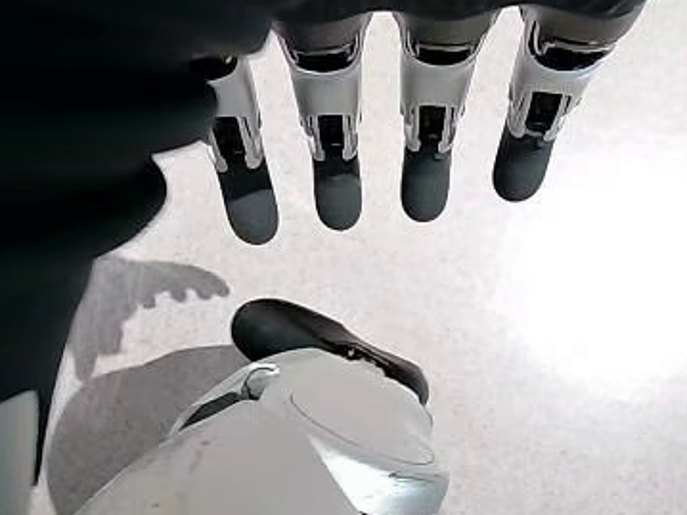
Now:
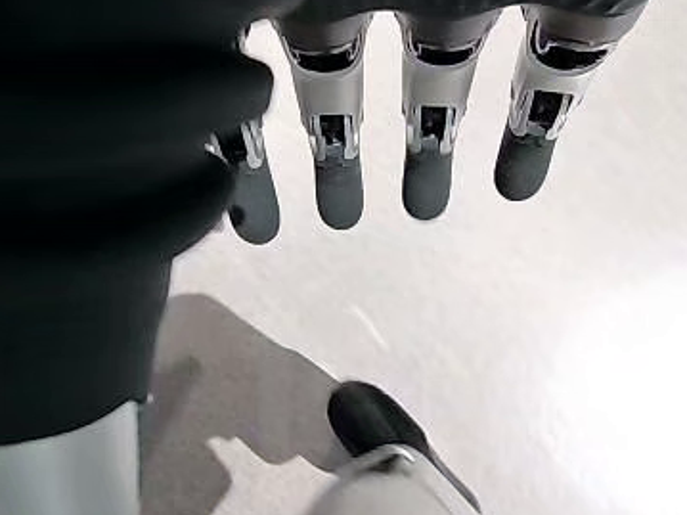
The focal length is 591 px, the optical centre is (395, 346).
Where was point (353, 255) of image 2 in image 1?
[206, 216]
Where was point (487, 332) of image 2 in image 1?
[363, 240]
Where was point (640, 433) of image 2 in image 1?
[540, 280]
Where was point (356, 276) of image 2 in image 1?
[218, 235]
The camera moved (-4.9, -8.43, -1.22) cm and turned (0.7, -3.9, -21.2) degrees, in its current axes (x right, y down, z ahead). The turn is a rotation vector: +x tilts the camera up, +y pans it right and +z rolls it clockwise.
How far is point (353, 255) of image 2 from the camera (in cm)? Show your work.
Same point in image 1: (206, 216)
Lens distortion: small
Without the rotation = (206, 216) rotated by (-0.7, 3.9, 21.2) degrees = (306, 174)
Shift in y = 174 - 255 = -81 px
Pixels from centre = 174 - 346 = -172 px
Depth = (focal length * move down - pixels from centre * move ahead) / shift = (591 * (-8.43) - (-172) * (-1.22)) / (-81) = (-4982.13 - 209.84) / (-81) = -5191.97 / (-81) = 64.1 cm
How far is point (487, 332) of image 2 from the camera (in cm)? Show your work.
Same point in image 1: (363, 240)
Lens distortion: small
Without the rotation = (363, 240) rotated by (-0.7, 3.9, 21.2) degrees = (441, 250)
Shift in y = 250 - 332 = -82 px
Pixels from centre = 250 - 346 = -96 px
Depth = (focal length * move down - pixels from centre * move ahead) / shift = (591 * (-8.43) - (-96) * (-1.22)) / (-82) = (-4982.13 - 117.12) / (-82) = -5099.25 / (-82) = 62.2 cm
